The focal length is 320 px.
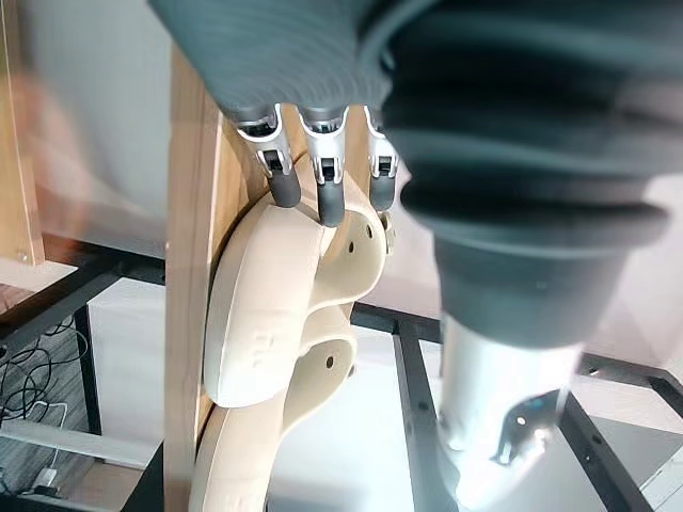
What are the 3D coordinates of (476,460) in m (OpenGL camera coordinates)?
(0.042, -0.066, -0.109)

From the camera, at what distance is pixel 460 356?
0.09 meters

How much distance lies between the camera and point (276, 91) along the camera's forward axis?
0.222 ft

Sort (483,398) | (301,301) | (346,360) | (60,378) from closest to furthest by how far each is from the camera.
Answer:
(483,398), (301,301), (346,360), (60,378)

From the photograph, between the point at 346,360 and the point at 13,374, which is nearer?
the point at 346,360

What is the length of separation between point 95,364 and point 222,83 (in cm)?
150.7

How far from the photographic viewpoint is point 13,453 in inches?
37.58

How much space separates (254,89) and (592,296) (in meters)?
0.08

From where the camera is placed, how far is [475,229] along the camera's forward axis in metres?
0.06

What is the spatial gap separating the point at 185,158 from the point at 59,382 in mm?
1456

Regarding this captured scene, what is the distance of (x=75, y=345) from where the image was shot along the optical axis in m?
1.14

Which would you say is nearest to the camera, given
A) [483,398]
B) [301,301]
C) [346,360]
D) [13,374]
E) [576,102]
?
[576,102]

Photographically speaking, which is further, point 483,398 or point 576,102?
point 483,398

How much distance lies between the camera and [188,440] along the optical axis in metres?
0.12

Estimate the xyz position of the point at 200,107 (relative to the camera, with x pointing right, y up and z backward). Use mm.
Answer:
(-33, 35, -72)

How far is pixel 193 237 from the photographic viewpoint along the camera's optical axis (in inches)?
3.36

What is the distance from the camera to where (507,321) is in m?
0.07

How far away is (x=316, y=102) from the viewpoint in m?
0.07

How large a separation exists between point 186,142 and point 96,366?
1497mm

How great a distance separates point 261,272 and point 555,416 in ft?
0.31

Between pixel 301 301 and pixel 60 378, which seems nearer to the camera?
pixel 301 301

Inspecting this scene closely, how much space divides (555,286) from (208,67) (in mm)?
79

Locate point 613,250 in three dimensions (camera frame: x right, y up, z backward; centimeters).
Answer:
(4.7, 0.3, -5.9)
